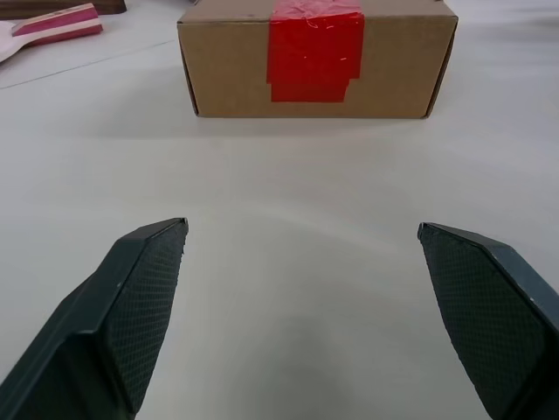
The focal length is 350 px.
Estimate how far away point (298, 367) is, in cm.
11.3
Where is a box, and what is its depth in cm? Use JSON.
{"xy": [368, 59], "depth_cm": 20.2}
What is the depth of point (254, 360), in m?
0.114
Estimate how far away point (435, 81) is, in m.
0.209
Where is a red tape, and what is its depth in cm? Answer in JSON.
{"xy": [315, 47], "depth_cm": 19.9}
